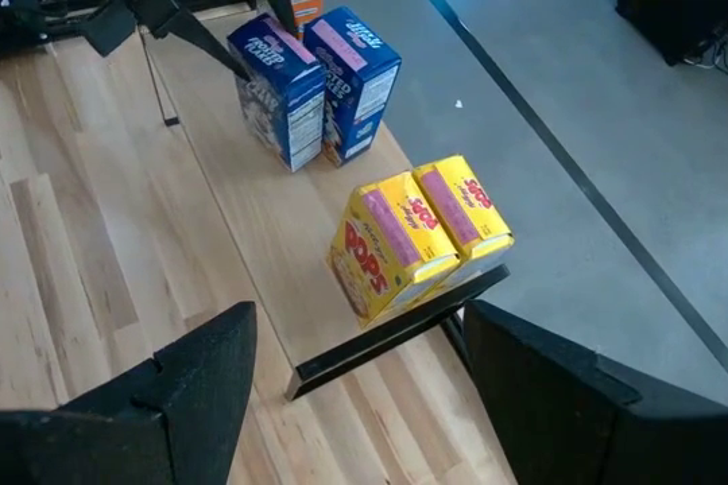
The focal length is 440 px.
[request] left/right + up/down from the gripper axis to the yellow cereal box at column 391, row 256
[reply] right 3.2 cm and down 5.1 cm
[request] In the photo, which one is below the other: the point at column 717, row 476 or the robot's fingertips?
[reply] the point at column 717, row 476
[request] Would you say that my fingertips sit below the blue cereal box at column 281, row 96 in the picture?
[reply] yes
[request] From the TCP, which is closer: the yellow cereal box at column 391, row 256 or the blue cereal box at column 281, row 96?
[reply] the yellow cereal box
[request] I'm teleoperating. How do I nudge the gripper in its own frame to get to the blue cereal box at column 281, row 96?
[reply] left 4.3 cm, up 4.4 cm and forward 24.3 cm
